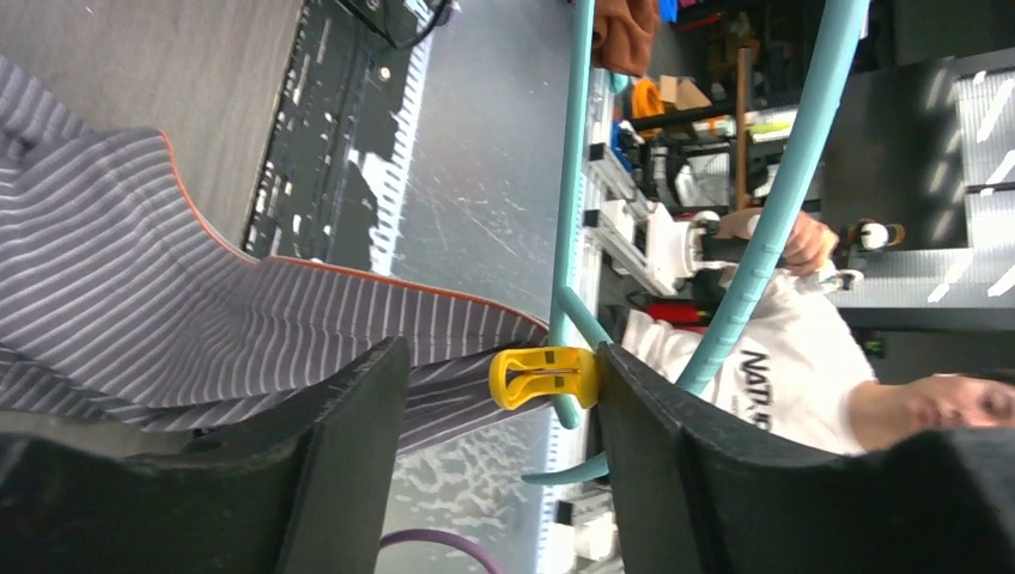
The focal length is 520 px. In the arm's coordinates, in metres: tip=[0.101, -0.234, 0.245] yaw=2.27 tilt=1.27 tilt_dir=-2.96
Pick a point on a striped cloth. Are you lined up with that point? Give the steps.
Striped cloth: pixel (166, 334)
Where the gripper would land, going straight down: (498, 352)
Error right in the image ≈ 0.004 m
Error up in the image ≈ 0.008 m
Image right, in the arm's axes = (cos(yaw), sin(yaw)) = (cos(2.27), sin(2.27)) = (-0.644, 0.765)
Image up, in the arm's axes = (-sin(yaw), cos(yaw)) = (-0.765, -0.644)
Move = error right × image right + error up × image up = 0.004 × (-0.644, 0.765) + 0.008 × (-0.765, -0.644) = (-0.009, -0.002) m
New position = tip + move = (0.101, -0.234) + (-0.009, -0.002) = (0.092, -0.236) m
Length of the move = √((-0.009)² + (-0.002)²) = 0.009 m
Lined up (within 0.02 m)? 0.009 < 0.02, so yes
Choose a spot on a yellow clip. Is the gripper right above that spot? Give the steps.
Yellow clip: pixel (551, 370)
Where the gripper would land, going straight down: (498, 352)
Error right in the image ≈ 0.003 m
Error up in the image ≈ -0.005 m
Image right, in the arm's axes = (cos(yaw), sin(yaw)) = (cos(2.27), sin(2.27)) = (-0.644, 0.765)
Image up, in the arm's axes = (-sin(yaw), cos(yaw)) = (-0.765, -0.644)
Move = error right × image right + error up × image up = 0.003 × (-0.644, 0.765) + (-0.005) × (-0.765, -0.644) = (0.002, 0.006) m
New position = tip + move = (0.101, -0.234) + (0.002, 0.006) = (0.103, -0.228) m
Length of the move = √(0.002² + 0.006²) = 0.006 m
Lined up (within 0.02 m)? 0.006 < 0.02, so yes
